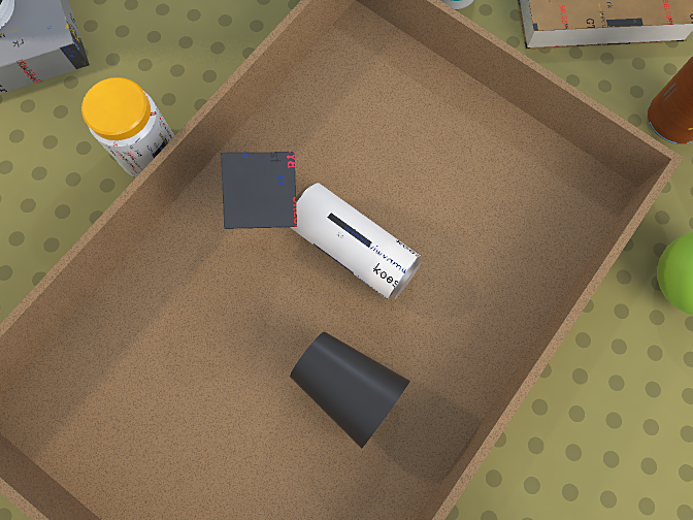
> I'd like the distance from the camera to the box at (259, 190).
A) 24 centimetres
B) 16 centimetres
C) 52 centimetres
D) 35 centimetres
C) 52 centimetres
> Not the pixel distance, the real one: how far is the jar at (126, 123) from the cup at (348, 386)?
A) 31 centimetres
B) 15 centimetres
A) 31 centimetres
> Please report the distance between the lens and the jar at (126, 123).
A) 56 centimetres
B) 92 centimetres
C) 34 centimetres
A) 56 centimetres
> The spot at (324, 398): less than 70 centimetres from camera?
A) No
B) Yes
B) Yes
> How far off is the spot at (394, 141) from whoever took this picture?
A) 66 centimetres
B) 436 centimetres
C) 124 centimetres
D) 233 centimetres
A) 66 centimetres
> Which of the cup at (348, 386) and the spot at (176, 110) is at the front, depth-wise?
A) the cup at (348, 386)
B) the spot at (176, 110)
A) the cup at (348, 386)
